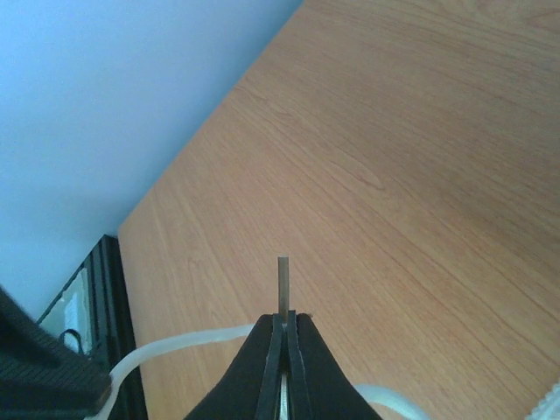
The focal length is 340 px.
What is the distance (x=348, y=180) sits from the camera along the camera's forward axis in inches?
11.96

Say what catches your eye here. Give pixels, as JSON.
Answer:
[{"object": "stiff aglet", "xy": [283, 283]}, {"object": "loose white lace", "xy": [175, 344]}]

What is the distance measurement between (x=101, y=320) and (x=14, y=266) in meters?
0.227

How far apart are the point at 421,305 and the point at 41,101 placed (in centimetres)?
51.9

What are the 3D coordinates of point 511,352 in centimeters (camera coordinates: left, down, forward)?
(-12.7, 7.9, 18.7)

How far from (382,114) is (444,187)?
0.098 meters

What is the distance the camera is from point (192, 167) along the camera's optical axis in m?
0.488

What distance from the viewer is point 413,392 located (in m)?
0.209

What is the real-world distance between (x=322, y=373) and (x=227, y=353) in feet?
0.925

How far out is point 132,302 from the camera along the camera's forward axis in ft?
1.482

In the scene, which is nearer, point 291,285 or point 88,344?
point 291,285

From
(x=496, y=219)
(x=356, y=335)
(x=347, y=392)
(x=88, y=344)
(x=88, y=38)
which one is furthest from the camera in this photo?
(x=88, y=344)

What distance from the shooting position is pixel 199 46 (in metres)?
0.501

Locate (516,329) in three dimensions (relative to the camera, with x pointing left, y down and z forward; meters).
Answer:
(-0.132, 0.067, 0.189)

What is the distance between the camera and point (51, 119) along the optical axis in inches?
18.63

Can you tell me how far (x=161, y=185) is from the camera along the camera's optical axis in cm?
52.8

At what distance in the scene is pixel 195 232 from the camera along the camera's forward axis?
16.56 inches
